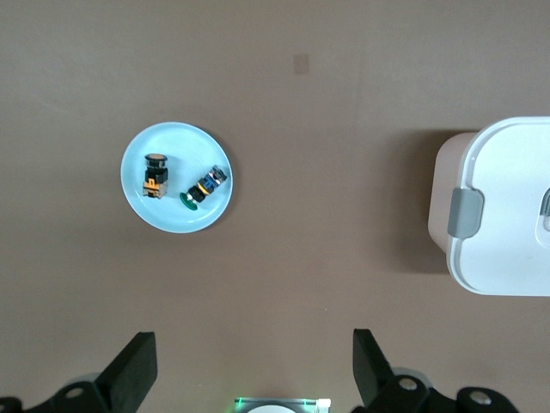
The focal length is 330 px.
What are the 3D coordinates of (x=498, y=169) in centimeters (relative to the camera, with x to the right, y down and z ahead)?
(27.8, -5.1, 41.5)

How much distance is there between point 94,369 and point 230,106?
0.588 metres

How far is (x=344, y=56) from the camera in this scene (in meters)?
0.521

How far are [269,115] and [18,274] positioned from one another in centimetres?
55.0

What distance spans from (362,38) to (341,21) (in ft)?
0.135

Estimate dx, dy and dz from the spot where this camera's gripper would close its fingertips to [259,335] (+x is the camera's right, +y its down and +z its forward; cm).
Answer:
(-2.6, 18.1, 48.4)

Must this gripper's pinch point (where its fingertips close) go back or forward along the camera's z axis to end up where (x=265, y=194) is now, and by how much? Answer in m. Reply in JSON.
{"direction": "forward", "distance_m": 0.413}

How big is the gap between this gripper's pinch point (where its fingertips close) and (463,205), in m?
0.369

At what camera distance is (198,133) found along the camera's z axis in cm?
54.4

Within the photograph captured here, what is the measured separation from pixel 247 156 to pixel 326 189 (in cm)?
14.8

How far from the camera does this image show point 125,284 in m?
0.621

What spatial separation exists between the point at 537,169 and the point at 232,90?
43.9cm

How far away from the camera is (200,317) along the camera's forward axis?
0.638 m

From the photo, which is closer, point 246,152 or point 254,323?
point 246,152

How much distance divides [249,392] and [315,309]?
234mm

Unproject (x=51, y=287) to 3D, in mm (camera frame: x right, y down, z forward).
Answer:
(-428, 146, 623)

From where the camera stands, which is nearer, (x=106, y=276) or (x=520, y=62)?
(x=520, y=62)

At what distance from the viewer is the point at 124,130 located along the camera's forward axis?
550 mm

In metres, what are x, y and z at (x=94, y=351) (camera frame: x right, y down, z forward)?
(-0.366, 0.281, 0.659)

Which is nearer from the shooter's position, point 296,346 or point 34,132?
point 34,132

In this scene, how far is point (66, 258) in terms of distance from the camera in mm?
608

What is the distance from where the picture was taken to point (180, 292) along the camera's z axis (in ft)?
2.051

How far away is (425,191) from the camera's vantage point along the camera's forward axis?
575 mm

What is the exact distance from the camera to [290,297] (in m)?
0.627

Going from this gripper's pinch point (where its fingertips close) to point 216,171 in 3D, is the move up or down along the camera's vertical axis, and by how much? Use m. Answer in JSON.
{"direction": "up", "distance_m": 0.125}
